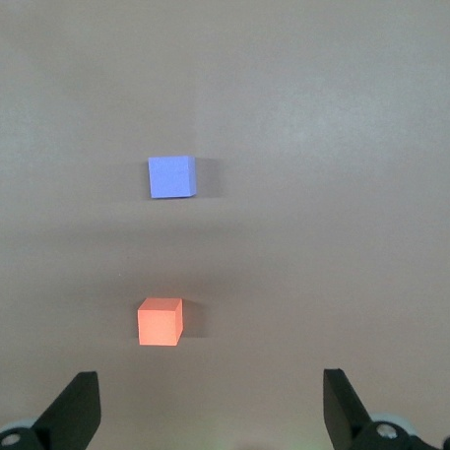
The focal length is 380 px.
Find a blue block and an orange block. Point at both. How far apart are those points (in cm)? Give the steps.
Blue block: at (171, 172), depth ≈ 56.6 cm
Orange block: at (160, 325), depth ≈ 61.7 cm
Gap in the image plane ≈ 24.0 cm
Depth gap = 61.7 - 56.6 = 5.1 cm
Distance = √(gap in the image plane² + depth gap²) = √(24.0² + 5.1²) = 24.5 cm
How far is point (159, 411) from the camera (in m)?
0.717
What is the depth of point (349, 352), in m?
0.669
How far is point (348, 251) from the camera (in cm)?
63.4
